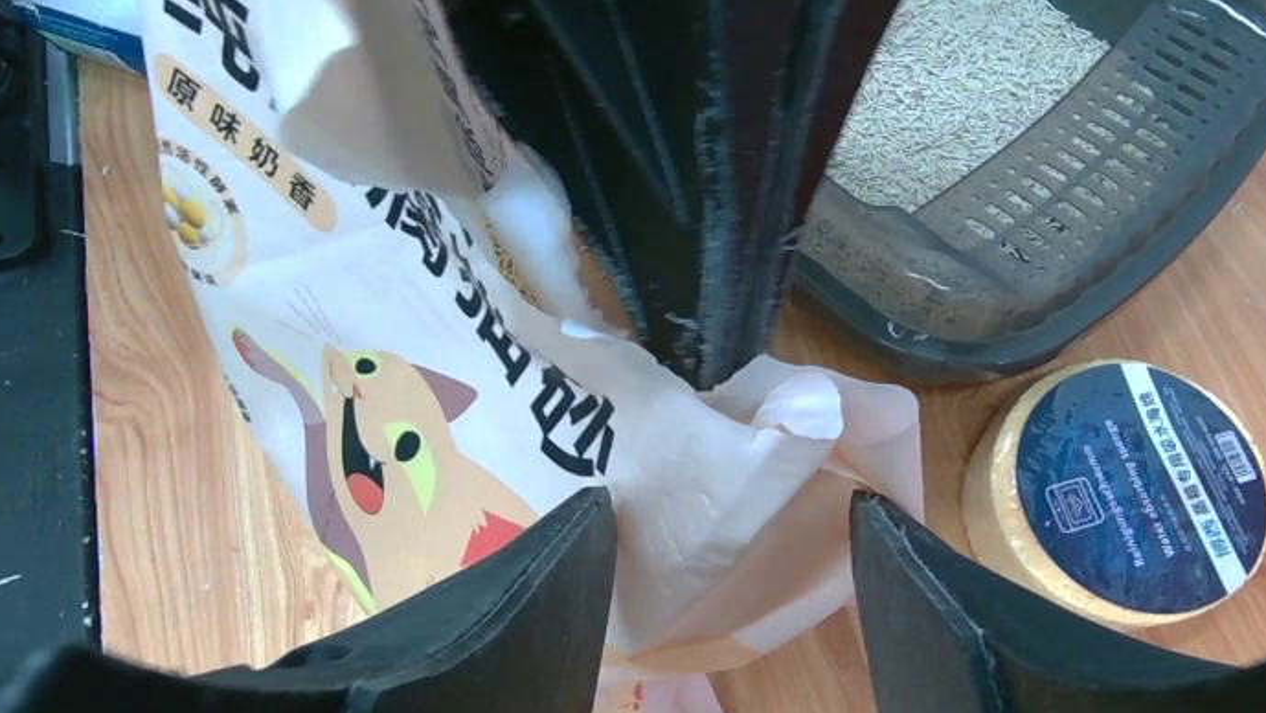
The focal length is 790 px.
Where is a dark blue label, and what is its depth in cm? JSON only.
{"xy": [1136, 464], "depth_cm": 29.2}
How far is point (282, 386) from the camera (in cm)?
22.6
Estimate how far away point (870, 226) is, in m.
0.27
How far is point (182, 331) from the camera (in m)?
0.34
